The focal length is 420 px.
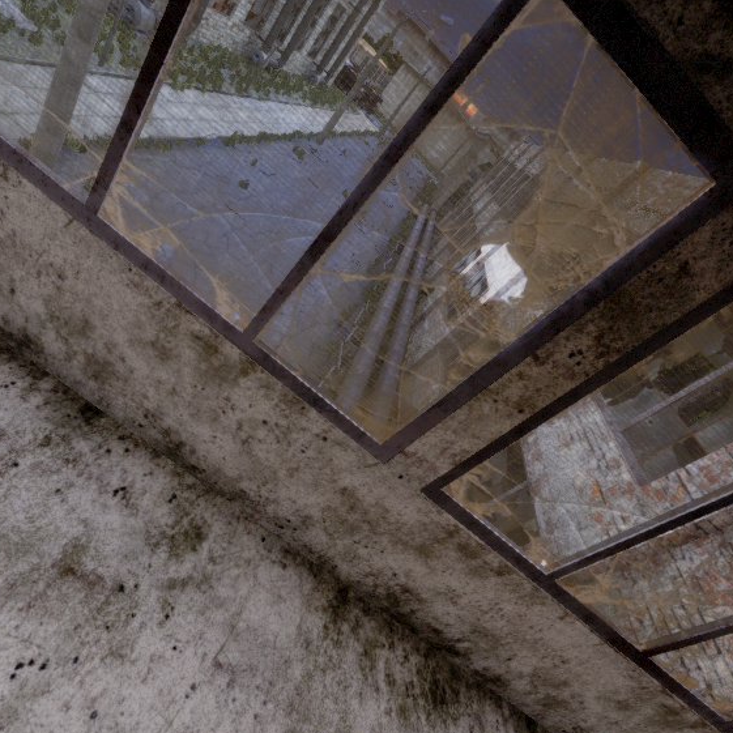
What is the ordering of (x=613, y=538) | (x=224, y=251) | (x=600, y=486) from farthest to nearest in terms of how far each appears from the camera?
(x=224, y=251)
(x=600, y=486)
(x=613, y=538)

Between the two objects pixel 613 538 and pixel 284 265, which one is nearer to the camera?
pixel 613 538

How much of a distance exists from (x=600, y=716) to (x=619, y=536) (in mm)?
1425

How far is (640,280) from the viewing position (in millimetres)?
1267

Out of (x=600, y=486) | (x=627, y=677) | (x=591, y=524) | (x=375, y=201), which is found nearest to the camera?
(x=627, y=677)

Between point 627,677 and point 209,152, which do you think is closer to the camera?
point 627,677

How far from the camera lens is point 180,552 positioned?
185 centimetres

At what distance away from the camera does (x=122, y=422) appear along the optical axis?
2009 millimetres

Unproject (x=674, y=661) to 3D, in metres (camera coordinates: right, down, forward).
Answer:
(2.51, 2.40, 3.49)

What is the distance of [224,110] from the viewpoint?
1988 cm

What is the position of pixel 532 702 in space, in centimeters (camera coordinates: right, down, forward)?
(97, 196, 252)

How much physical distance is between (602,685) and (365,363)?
29.5ft

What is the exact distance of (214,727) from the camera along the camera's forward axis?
5.13 ft

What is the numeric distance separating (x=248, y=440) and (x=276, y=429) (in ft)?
0.55

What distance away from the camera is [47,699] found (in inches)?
52.4

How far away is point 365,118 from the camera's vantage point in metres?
53.1

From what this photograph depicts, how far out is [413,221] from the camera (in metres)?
32.6

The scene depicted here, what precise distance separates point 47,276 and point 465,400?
1740mm

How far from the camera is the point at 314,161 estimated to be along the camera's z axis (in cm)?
2472

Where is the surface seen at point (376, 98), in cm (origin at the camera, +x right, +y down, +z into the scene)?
(143, -3738, 5713)

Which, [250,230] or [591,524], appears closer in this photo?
[591,524]

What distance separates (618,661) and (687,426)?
60.9ft

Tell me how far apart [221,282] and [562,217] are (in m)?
33.1
